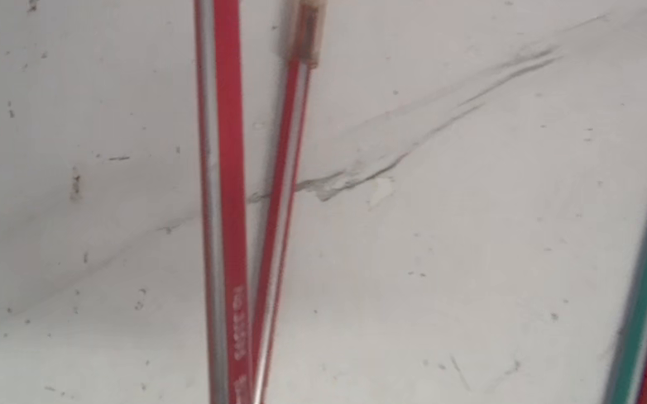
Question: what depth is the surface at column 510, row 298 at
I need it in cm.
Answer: It's about 19.9 cm away.

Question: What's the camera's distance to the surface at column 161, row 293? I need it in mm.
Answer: Looks like 165 mm.

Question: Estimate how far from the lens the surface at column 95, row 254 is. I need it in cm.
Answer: 15.9 cm.

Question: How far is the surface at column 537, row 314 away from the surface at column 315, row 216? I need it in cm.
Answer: ~8.3 cm

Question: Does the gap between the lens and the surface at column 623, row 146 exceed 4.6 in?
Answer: Yes

